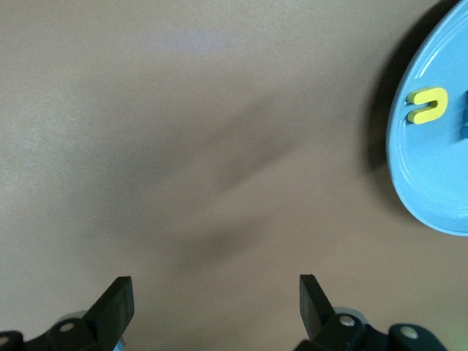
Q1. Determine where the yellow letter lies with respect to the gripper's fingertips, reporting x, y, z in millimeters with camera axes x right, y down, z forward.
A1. (148, -116, 31)

